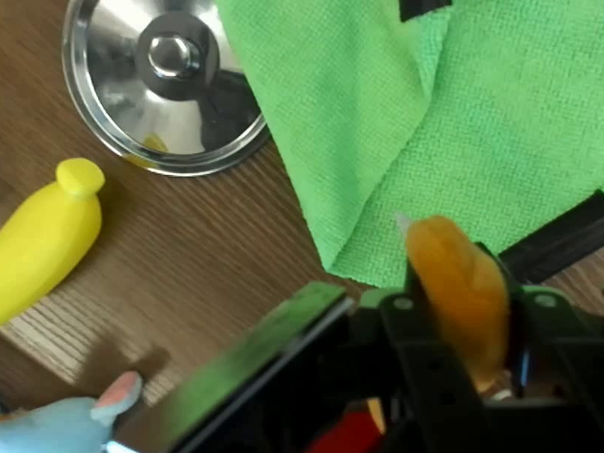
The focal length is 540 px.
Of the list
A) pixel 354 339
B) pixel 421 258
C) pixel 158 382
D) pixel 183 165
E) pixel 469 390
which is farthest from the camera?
pixel 158 382

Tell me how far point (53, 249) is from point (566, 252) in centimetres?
21.8

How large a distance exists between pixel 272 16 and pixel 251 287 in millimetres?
122

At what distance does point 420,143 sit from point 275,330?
0.139 metres

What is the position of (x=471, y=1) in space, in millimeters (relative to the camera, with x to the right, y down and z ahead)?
(67, -90, 210)

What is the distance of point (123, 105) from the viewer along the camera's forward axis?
25.2 centimetres

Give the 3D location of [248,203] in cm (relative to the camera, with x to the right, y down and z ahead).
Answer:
(-2.4, -1.1, 25.8)

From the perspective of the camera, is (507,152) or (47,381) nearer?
(507,152)

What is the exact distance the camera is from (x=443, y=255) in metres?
0.143

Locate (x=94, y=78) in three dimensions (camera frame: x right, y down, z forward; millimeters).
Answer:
(-90, -65, 251)

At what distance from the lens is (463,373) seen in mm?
95

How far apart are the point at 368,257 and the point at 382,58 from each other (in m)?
0.084

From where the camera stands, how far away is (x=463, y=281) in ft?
0.440

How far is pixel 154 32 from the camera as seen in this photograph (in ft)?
0.797

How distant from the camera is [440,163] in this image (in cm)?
22.7

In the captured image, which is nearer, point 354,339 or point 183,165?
point 354,339

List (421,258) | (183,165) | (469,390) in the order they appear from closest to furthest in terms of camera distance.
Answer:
(469,390), (421,258), (183,165)

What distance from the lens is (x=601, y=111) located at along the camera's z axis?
20.8cm

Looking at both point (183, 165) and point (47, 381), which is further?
point (47, 381)

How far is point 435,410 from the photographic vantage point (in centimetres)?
8.5

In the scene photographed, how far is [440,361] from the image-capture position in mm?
98

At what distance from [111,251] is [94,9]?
0.360ft

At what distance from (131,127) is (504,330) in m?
0.191
